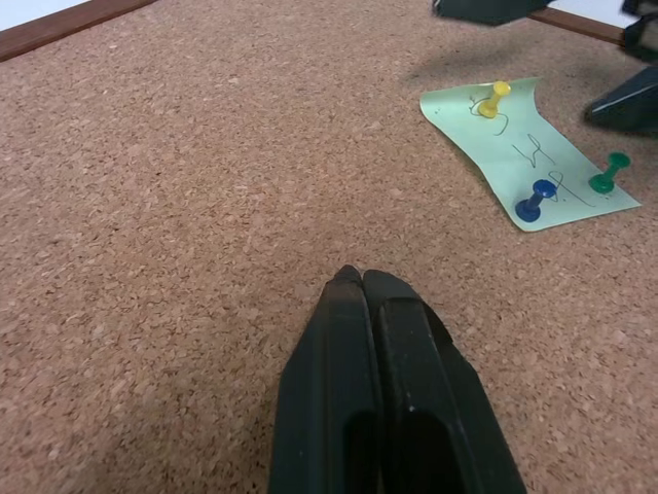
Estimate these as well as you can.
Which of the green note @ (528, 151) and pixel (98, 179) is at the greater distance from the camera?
green note @ (528, 151)
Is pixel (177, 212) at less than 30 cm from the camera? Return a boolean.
true
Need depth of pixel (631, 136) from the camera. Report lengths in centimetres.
16.5
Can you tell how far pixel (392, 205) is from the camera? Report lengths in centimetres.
12.7
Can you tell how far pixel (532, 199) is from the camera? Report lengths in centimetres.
12.4
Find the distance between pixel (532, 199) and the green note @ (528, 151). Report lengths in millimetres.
36
